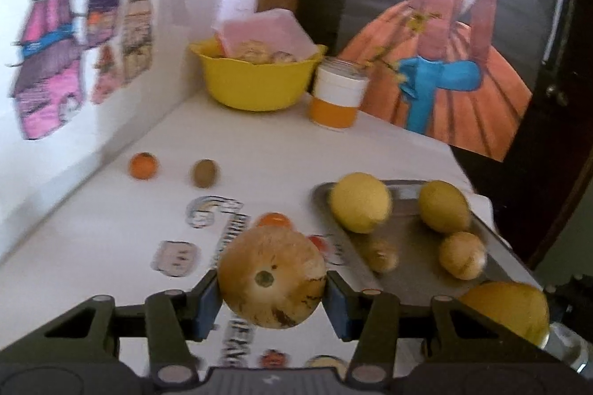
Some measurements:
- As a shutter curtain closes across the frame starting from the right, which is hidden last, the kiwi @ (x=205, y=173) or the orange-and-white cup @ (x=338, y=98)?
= the kiwi
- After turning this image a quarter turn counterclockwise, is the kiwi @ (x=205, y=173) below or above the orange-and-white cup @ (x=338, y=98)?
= below
